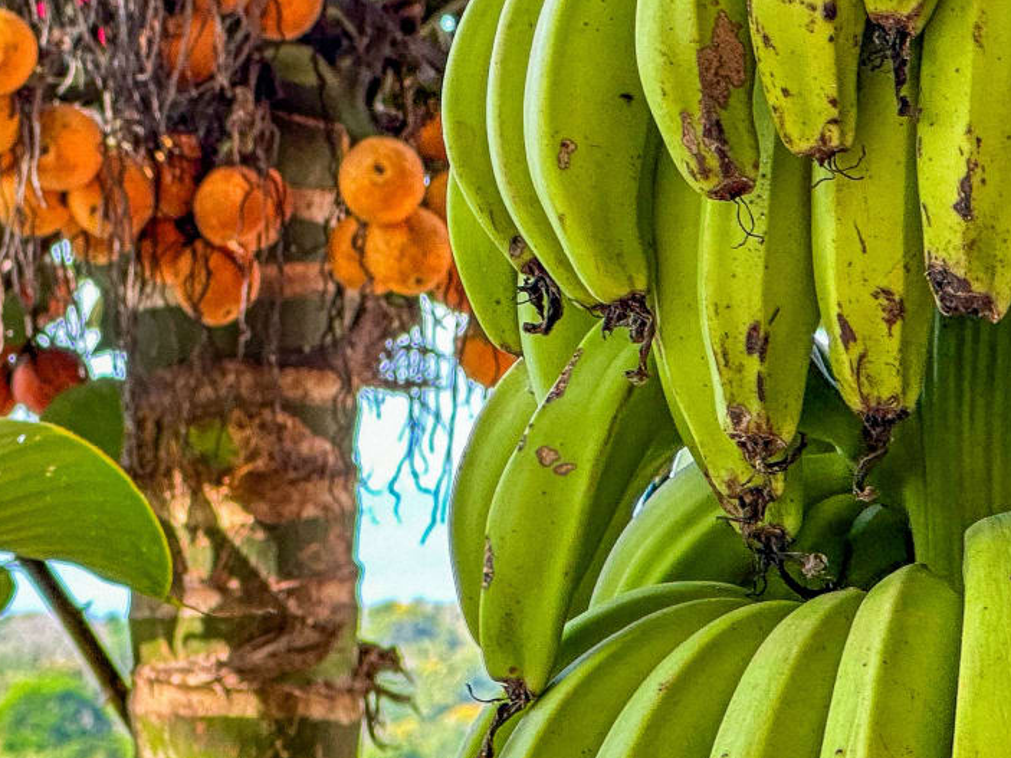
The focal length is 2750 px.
How far is it from the surface at [360, 30] over to the thin branch seen at [81, 639]? [inches] 14.9
How far is it from the surface at [778, 29] over to the surface at [78, 492]? [inches] 12.3
What depth does the camera see the thin branch seen at [81, 639] at? [inches] 58.5
Please tell me the depth of the surface at [706, 144] as seen from the camera. [inches] 32.5
Does the surface at [778, 29] lie farther from the camera than the surface at [78, 492]? no
Quick one: depth of the surface at [360, 30]? [inches] 54.0
